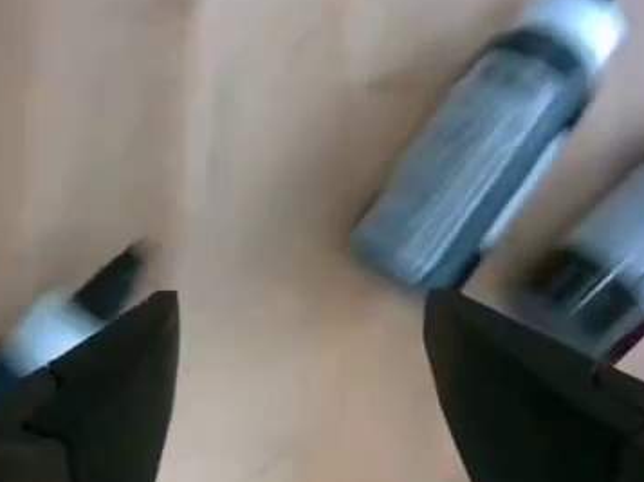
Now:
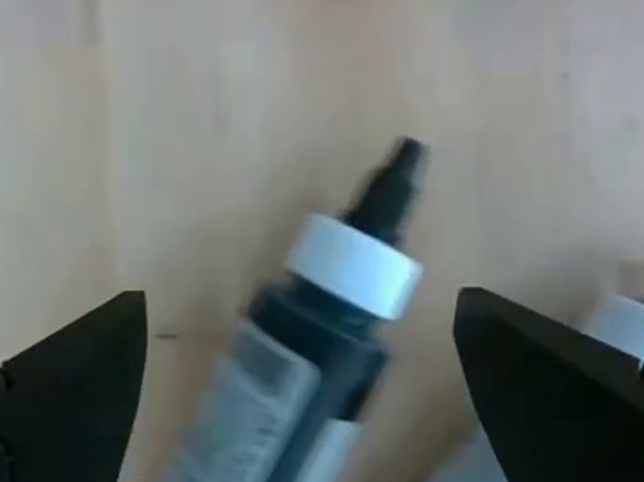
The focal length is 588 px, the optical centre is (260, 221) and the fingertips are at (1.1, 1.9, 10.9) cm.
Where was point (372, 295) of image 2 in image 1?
[594, 40]
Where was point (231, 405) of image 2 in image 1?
[482, 111]
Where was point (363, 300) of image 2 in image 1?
[589, 43]
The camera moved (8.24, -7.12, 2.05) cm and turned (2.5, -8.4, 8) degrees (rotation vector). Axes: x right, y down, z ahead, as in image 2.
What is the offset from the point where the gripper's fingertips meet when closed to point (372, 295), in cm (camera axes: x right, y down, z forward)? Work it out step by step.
In image 1: (594, 40)
Lens distortion: small
Corrected for the turn = (594, 40) rotated by (-2.5, 8.4, -8) degrees = (682, -3)
Parallax in x = 682 - 372 = 310 px
Pixels from centre = 682 - 260 = 422 px
Depth = (focal length * move right - pixels from centre * move ahead) / parallax = (588 * 8.24 - 422 * 2.05) / 310 = (4845.12 - 865.1) / 310 = 3980.02 / 310 = 12.8 cm
Right of the camera = (x - centre x) * depth / focal length = (372 - 260) * 12.8 / 588 = 2.4 cm
Down from the camera = (y - centre y) * depth / focal length = (295 - 221) * 12.8 / 588 = 1.6 cm
From the fingertips = (right, down, depth) - fingertips = (2.4, 1.6, 12.8) - (1.1, 1.9, 10.9) = (1.3, -0.3, 1.9) cm
Would closing now pinch that exact spot? no
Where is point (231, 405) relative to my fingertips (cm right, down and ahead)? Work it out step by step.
In image 1: (482, 111)
Lens distortion: small
Corrected for the turn = (482, 111) rotated by (-2.5, 8.4, -8) degrees = (567, 93)
Parallax in x = 567 - 231 = 336 px
Pixels from centre = 567 - 260 = 307 px
Depth = (focal length * move right - pixels from centre * move ahead) / parallax = (588 * 8.24 - 307 * 2.05) / 336 = (4845.12 - 629.35) / 336 = 4215.77 / 336 = 12.5 cm
Right of the camera = (x - centre x) * depth / focal length = (231 - 260) * 12.5 / 588 = -0.6 cm
Down from the camera = (y - centre y) * depth / focal length = (405 - 221) * 12.5 / 588 = 3.9 cm
From the fingertips = (right, down, depth) - fingertips = (-0.6, 3.9, 12.5) - (1.1, 1.9, 10.9) = (-1.7, 2.0, 1.6) cm
Would closing now pinch that exact spot? no
